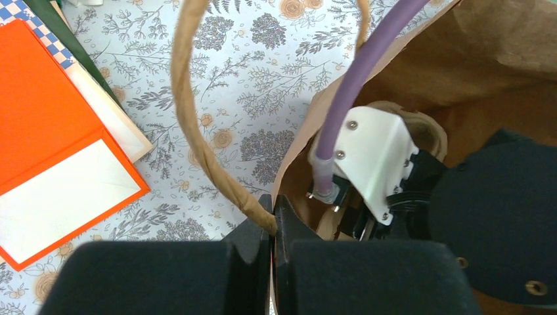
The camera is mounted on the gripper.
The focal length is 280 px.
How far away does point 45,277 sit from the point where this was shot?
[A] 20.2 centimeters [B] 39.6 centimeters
B
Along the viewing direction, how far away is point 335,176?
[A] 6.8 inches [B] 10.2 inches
A
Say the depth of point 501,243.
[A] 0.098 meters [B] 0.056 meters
A
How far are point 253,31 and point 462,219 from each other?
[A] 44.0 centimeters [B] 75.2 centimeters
A
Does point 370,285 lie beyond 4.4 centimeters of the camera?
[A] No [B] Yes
A
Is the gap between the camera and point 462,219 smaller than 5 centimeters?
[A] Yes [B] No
B
